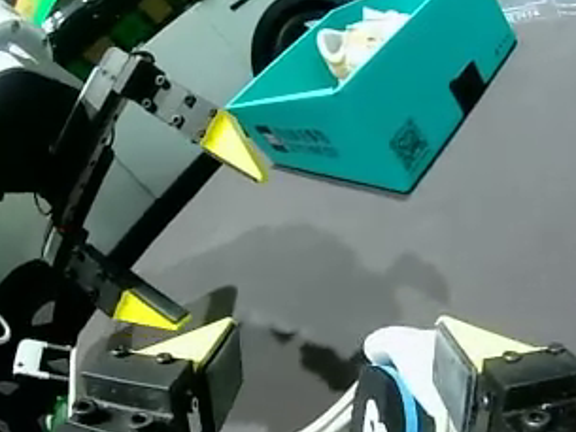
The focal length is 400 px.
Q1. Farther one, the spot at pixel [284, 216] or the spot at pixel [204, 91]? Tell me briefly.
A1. The spot at pixel [204, 91] is farther.

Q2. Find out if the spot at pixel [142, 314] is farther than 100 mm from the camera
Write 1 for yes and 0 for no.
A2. 1

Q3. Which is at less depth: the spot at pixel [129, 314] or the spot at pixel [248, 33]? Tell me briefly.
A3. The spot at pixel [129, 314].

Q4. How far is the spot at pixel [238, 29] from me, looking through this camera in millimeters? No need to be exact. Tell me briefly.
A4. That's 2464 mm.

